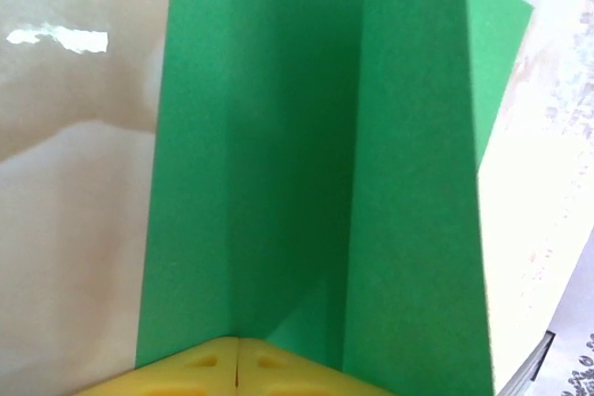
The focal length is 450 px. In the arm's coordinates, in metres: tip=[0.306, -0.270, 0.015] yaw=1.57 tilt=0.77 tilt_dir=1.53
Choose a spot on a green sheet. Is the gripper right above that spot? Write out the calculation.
Green sheet: at (249, 240)
Spot straight below the gripper: (231, 354)
Gap right in the picture ≈ 0.002 m
Gap up in the picture ≈ 0.029 m
Picture right, in the arm's axes = (cos(yaw), sin(yaw)) = (cos(1.57), sin(1.57)) = (0.001, 1.000)
Picture up, in the arm's axes = (-sin(yaw), cos(yaw)) = (-1.000, 0.001)
Move = gap right * picture right + gap up * picture up = 0.002 * (0.001, 1.000) + 0.029 * (-1.000, 0.001) = (-0.029, 0.002) m
Goal = tip + move = (0.306, -0.270) + (-0.029, 0.002) = (0.277, -0.268) m
Length of the move = sqrt((-0.029)^2 + 0.002^2) = 0.029 m
Lined up (within 0.02 m)? 0.029 >= 0.02, so no
